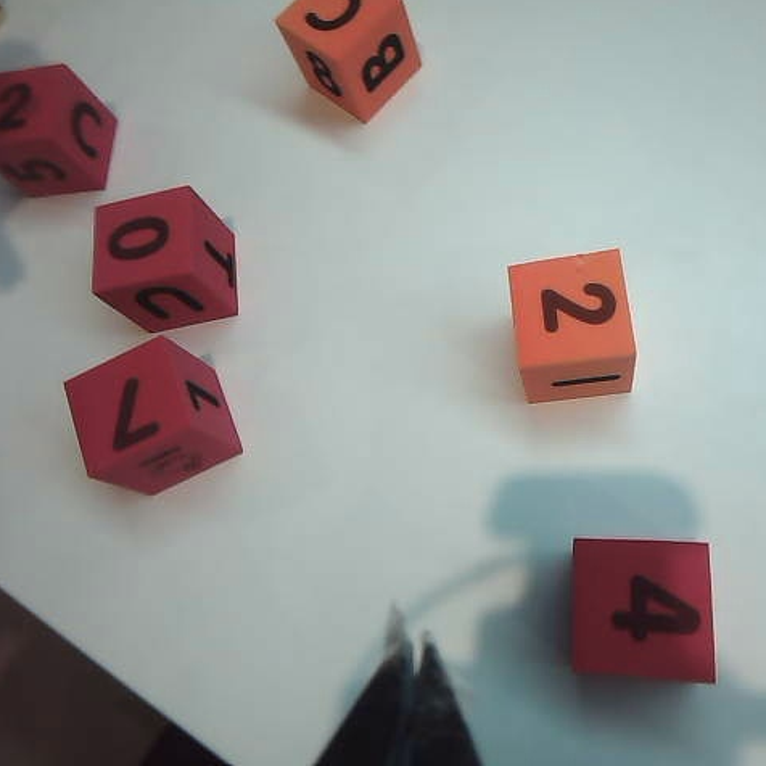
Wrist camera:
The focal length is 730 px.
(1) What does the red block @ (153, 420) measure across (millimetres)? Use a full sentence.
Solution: The red block @ (153, 420) measures 69mm across.
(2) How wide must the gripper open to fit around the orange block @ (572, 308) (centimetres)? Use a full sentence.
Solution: From the image, the width of the orange block @ (572, 308) is estimated at 4.9cm.
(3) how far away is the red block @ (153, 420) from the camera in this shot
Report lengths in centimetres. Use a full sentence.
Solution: From the viewpoint of this photo, the red block @ (153, 420) is 32.7cm away.
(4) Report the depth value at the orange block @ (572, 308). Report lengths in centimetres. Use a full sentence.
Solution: The orange block @ (572, 308) appears at a camera distance of 31.6cm.
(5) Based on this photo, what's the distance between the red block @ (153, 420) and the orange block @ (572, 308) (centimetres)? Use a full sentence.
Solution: As the crow flies, the red block @ (153, 420) to the orange block @ (572, 308) is 19.2cm.
